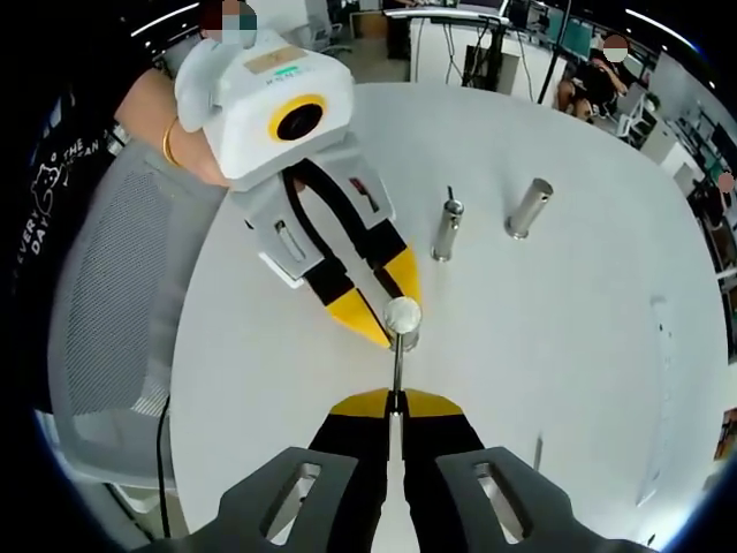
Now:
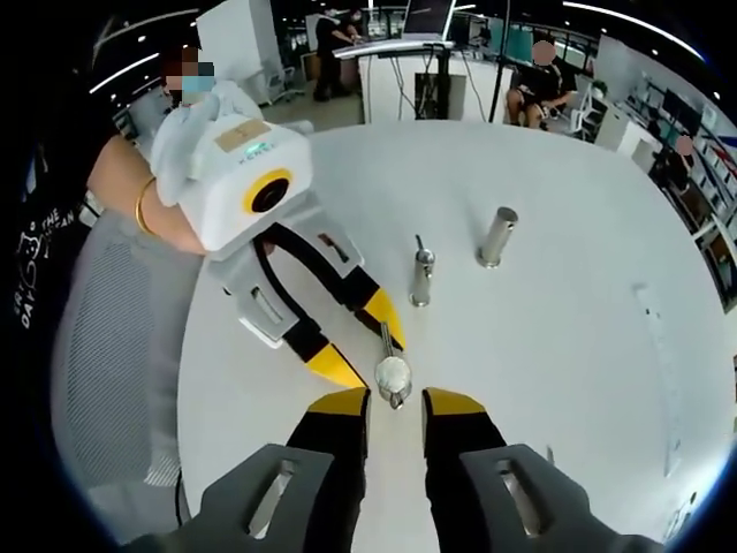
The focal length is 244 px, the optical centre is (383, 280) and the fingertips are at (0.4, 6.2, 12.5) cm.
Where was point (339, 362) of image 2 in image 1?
[362, 309]
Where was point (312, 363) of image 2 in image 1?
[333, 307]
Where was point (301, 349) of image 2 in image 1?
[322, 291]
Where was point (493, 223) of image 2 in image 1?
[526, 193]
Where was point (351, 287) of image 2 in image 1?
[376, 241]
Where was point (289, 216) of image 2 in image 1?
[322, 153]
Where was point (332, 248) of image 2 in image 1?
[364, 197]
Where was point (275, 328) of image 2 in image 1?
[297, 266]
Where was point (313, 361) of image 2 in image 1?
[334, 305]
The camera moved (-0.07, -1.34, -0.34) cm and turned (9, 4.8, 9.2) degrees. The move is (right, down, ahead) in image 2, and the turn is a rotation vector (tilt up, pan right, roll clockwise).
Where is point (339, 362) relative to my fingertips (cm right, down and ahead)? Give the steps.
In image 1: (362, 309)
Lens distortion: too large to triangulate
Depth by eye ≈ 14.4 cm
Right of the camera ≈ -2.8 cm
Down from the camera ≈ 5.1 cm
From the fingertips = (right, down, depth) - fingertips = (-2.8, 5.1, 14.4) - (0.4, 6.2, 12.5) = (-3.2, -1.1, 1.9) cm
Between the fingers? no
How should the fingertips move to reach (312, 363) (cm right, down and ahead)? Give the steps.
In image 1: (333, 307)
Lens distortion: too large to triangulate
Depth by eye ≈ 13.8 cm
Right of the camera ≈ -4.3 cm
Down from the camera ≈ 5.1 cm
From the fingertips = (right, down, depth) - fingertips = (-4.3, 5.1, 13.8) - (0.4, 6.2, 12.5) = (-4.7, -1.1, 1.3) cm
Between the fingers? maybe
